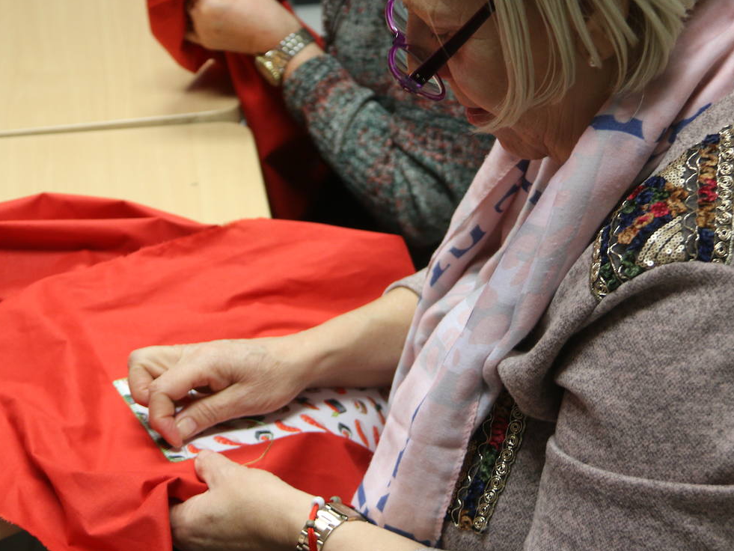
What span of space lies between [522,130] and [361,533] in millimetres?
384

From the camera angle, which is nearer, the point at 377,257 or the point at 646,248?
the point at 646,248

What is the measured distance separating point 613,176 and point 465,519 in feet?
1.07

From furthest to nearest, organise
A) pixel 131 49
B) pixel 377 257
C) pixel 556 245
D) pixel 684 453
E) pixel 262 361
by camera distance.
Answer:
pixel 131 49
pixel 377 257
pixel 262 361
pixel 556 245
pixel 684 453

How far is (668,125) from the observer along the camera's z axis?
0.65 meters

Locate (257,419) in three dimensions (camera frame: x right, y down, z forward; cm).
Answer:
(-12, 16, 92)

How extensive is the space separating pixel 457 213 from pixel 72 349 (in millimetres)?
439

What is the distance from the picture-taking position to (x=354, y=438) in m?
0.94

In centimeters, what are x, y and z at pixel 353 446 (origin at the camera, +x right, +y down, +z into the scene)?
(-1, 19, 93)

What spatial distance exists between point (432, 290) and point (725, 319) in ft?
1.31

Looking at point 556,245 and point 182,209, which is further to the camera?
point 182,209

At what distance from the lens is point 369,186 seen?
1285 mm

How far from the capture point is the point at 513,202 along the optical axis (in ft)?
2.96

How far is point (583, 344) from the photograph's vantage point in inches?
25.0

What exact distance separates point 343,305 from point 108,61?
76 centimetres

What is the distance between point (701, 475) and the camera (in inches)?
22.3

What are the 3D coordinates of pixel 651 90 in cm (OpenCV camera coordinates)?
(22, -14, 66)

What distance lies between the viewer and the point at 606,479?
605 millimetres

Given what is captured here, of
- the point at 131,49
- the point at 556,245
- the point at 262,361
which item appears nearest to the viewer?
the point at 556,245

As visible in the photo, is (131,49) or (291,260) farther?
(131,49)

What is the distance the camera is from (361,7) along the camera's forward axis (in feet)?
4.46

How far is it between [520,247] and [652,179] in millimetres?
124

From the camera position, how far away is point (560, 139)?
0.74 metres
